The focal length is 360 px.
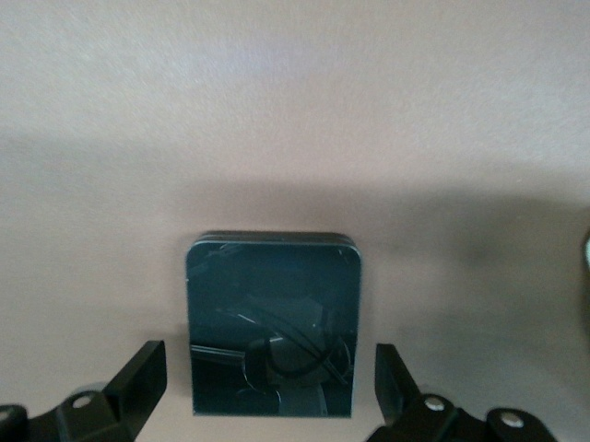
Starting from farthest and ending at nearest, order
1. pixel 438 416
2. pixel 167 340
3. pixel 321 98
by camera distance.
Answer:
pixel 167 340 → pixel 321 98 → pixel 438 416

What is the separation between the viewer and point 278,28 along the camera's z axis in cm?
14.2

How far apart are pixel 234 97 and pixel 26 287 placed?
0.420ft

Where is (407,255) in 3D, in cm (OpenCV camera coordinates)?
(5.0, 1.5, 16.1)

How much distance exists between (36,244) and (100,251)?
1.12 inches

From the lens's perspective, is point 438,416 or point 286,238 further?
point 286,238

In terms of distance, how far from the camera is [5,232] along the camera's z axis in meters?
0.156

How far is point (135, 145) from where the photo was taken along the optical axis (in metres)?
0.150

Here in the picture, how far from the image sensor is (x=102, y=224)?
0.512 feet

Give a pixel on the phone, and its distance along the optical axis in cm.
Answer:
(272, 323), 15.1 cm

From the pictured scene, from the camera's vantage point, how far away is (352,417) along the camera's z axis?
0.582 ft

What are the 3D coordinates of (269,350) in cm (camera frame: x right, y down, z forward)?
(-1.2, 5.5, 15.3)

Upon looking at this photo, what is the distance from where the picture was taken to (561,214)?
15.9 centimetres

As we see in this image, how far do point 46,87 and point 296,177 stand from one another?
0.109m

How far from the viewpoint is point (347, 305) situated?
150mm

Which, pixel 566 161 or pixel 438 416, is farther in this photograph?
pixel 566 161

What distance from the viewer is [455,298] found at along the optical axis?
0.544 ft

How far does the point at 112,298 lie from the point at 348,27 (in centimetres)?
15.6
